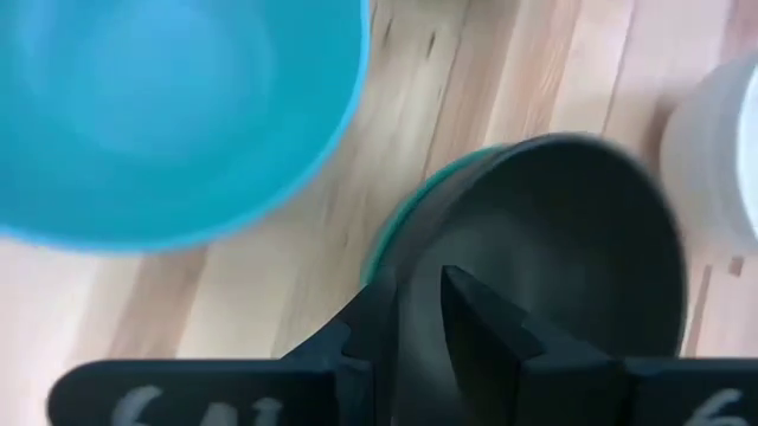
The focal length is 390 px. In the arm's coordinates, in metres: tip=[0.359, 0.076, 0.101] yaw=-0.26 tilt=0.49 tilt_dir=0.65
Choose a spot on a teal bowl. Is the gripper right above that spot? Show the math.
Teal bowl: at (180, 99)
Spot straight below the gripper: (341, 256)
Offset right in the picture ≈ -0.079 m
Offset up in the picture ≈ 0.076 m
Picture right, in the arm's axes = (cos(yaw), sin(yaw)) = (cos(-0.26), sin(-0.26)) = (0.966, -0.257)
Picture up, in the arm's axes = (-sin(yaw), cos(yaw)) = (0.257, 0.966)
Move = offset right · picture right + offset up · picture up = -0.079 · (0.966, -0.257) + 0.076 · (0.257, 0.966) = (-0.057, 0.094) m
New position = tip + move = (0.359, 0.076) + (-0.057, 0.094) = (0.302, 0.170) m
Distance to move = √((-0.057)² + 0.094²) = 0.110 m
Lined up (within 0.02 m)? 0.110 ≥ 0.02, so no
